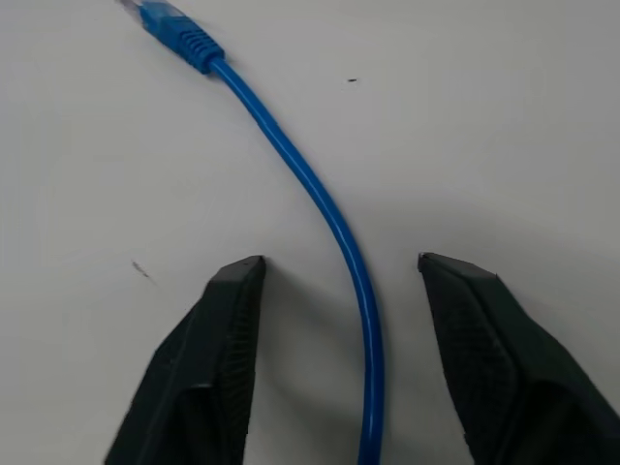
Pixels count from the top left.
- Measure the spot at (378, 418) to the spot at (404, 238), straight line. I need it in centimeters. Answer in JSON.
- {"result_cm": 4.4}
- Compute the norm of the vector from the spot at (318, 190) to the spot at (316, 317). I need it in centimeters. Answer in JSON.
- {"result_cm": 3.3}
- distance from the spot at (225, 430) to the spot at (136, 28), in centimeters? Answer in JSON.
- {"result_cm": 13.6}
